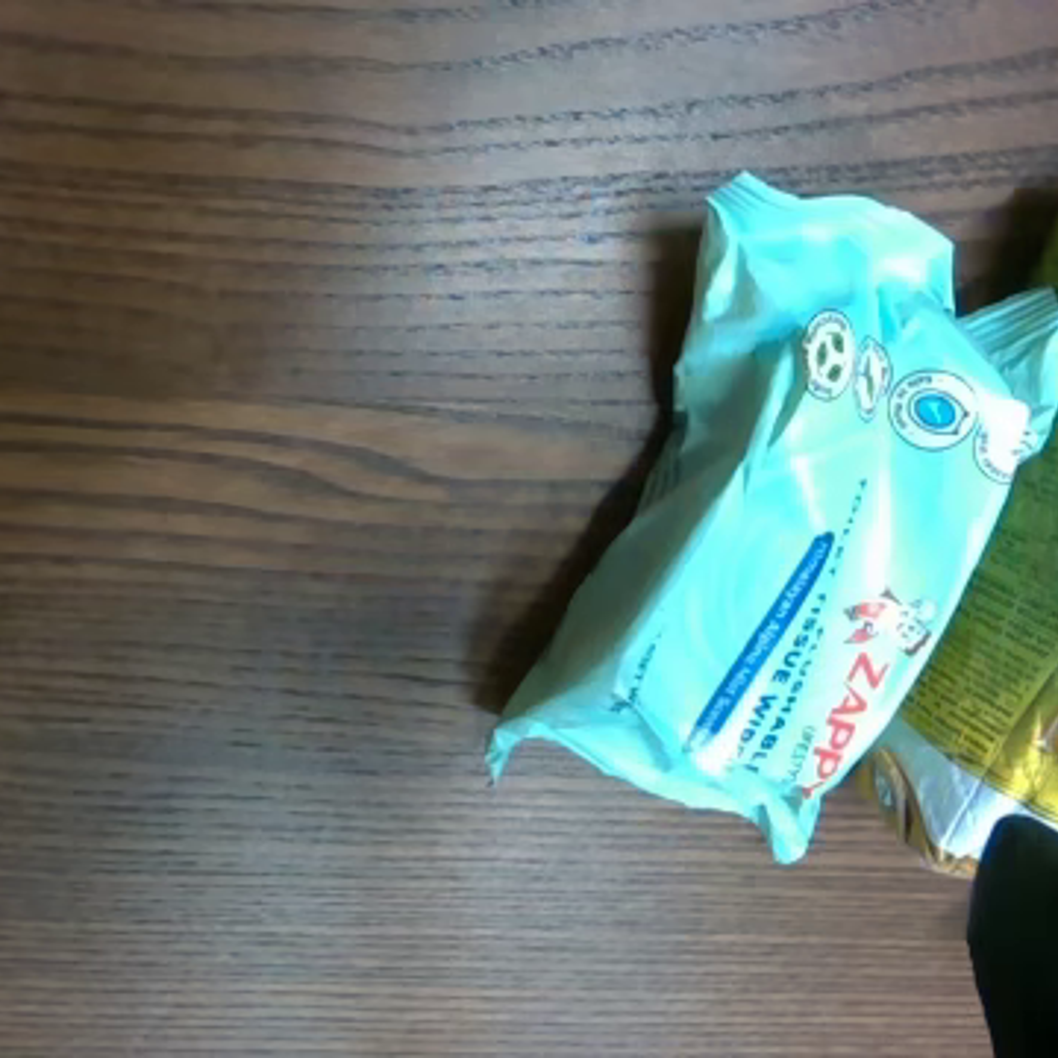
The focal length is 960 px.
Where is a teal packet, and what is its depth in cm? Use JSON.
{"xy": [865, 409], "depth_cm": 16.0}
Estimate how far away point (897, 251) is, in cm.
16.1
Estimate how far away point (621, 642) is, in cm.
17.2
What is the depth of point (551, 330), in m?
0.18
